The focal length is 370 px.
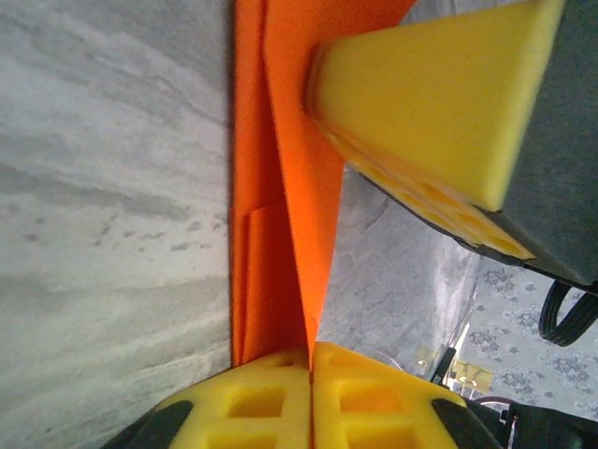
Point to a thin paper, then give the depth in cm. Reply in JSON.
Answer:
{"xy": [281, 187], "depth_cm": 7.5}

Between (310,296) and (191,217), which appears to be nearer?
(191,217)

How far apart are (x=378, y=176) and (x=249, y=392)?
5.7 cm

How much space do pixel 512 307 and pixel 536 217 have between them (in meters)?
0.64

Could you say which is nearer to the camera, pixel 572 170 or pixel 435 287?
pixel 572 170

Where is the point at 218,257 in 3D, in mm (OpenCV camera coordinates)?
(-16, 6, 68)

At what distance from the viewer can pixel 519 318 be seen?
23.71 inches

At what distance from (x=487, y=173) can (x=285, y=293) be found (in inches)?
1.87

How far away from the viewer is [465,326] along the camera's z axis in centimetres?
59.5

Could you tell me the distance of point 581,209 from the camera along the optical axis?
0.220 ft

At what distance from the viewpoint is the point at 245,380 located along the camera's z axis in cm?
7.1

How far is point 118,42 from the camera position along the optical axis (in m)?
0.04

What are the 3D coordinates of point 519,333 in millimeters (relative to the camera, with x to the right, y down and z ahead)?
(361, 181, 606)

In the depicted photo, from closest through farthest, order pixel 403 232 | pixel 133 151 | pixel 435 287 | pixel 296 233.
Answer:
pixel 133 151 → pixel 296 233 → pixel 403 232 → pixel 435 287

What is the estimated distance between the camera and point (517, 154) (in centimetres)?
6.1

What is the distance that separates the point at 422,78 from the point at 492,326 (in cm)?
67.5

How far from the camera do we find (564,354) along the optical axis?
0.57 m

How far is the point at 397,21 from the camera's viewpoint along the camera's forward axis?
96 mm
